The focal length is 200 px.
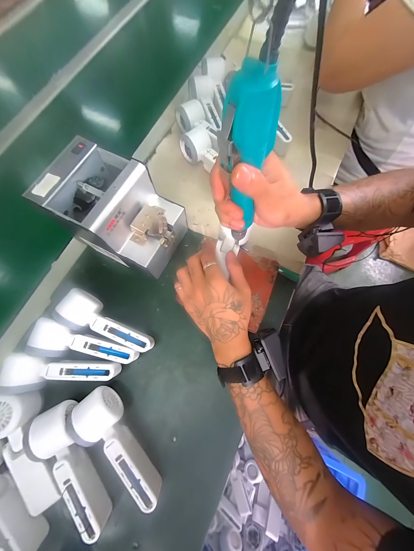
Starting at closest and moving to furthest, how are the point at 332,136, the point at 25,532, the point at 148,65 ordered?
the point at 25,532, the point at 332,136, the point at 148,65

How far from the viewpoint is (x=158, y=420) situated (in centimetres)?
32.2

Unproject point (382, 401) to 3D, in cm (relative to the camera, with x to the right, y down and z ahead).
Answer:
(19.5, 14.0, 22.5)

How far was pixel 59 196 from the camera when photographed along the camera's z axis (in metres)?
0.28

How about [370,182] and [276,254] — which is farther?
[276,254]

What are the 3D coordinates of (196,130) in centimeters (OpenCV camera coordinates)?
(-2.3, -31.1, 43.5)

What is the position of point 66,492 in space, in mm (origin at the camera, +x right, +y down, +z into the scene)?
(-180, 279, 261)

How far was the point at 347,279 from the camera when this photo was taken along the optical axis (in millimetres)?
1073

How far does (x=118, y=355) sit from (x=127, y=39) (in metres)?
1.37

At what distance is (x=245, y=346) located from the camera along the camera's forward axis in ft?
0.93

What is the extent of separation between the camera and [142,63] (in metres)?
1.03

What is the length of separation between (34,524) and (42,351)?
217 millimetres

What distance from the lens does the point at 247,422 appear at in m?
0.27

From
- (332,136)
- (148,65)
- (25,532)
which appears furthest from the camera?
(148,65)

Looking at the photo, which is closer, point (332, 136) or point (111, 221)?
point (111, 221)

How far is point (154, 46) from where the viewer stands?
0.99 meters

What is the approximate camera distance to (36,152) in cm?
60.5

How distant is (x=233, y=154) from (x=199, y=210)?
0.26 meters

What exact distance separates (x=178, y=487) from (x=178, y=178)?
553mm

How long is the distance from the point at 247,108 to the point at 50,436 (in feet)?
1.44

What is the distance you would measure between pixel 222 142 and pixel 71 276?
350mm

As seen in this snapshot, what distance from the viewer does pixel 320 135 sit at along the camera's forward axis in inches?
18.26
